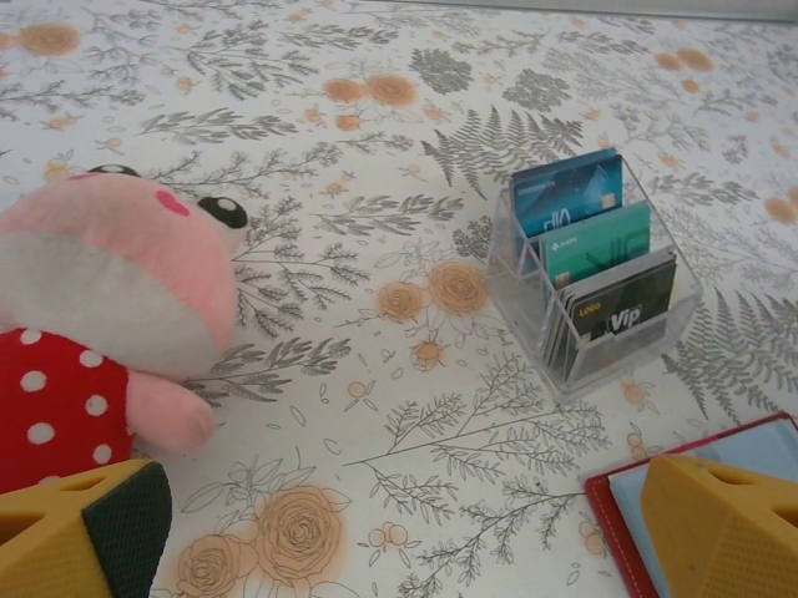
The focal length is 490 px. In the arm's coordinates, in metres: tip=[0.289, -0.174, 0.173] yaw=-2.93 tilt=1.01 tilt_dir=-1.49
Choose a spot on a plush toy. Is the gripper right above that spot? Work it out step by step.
Plush toy: pixel (106, 313)
Spot straight below the gripper: (338, 555)
Error right in the image ≈ -0.104 m
Error up in the image ≈ 0.082 m
Image right, in the arm's axes = (cos(yaw), sin(yaw)) = (cos(-2.93), sin(-2.93)) = (-0.978, -0.210)
Image up, in the arm's axes = (-sin(yaw), cos(yaw)) = (0.210, -0.978)
Move = error right × image right + error up × image up = -0.104 × (-0.978, -0.210) + 0.082 × (0.210, -0.978) = (0.119, -0.058) m
New position = tip + move = (0.289, -0.174) + (0.119, -0.058) = (0.408, -0.232) m
Distance to move = √(0.119² + (-0.058)²) = 0.132 m
Lined up (within 0.02 m)? 0.132 ≥ 0.02, so no
